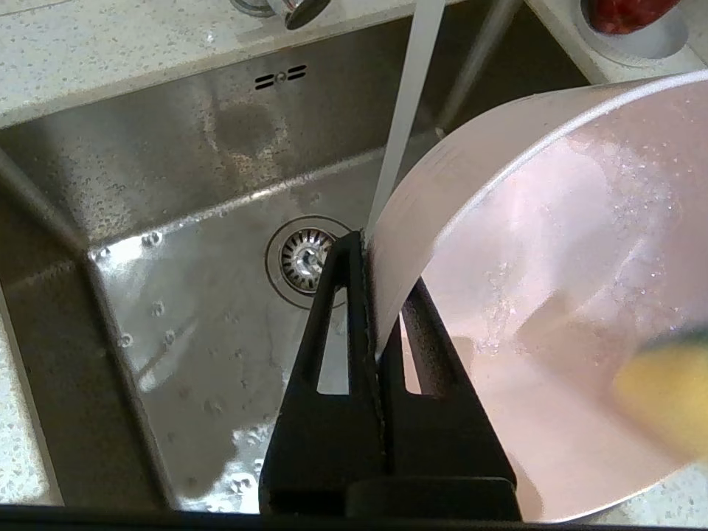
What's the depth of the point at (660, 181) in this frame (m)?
approx. 0.159 metres
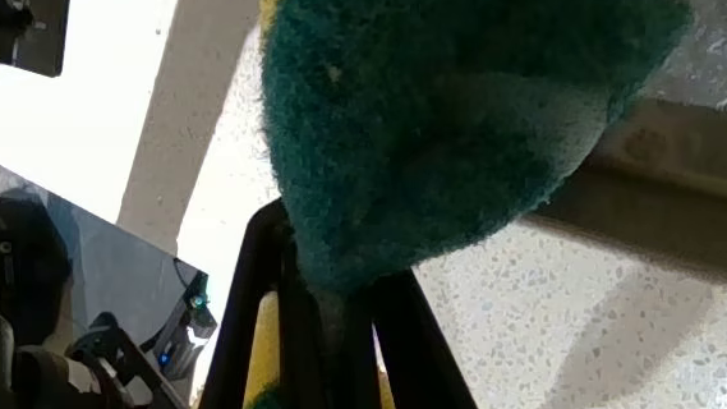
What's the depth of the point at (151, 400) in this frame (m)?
approx. 0.663 metres
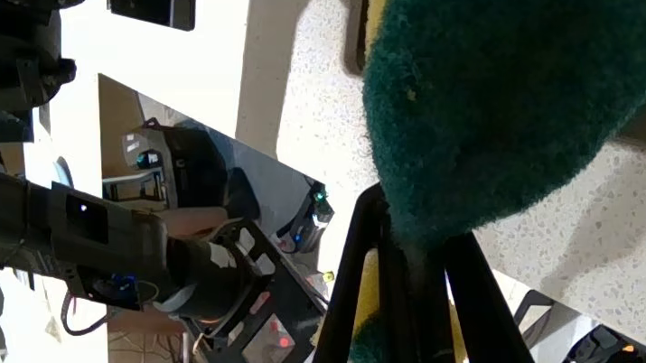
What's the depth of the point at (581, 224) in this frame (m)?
approx. 0.324 metres
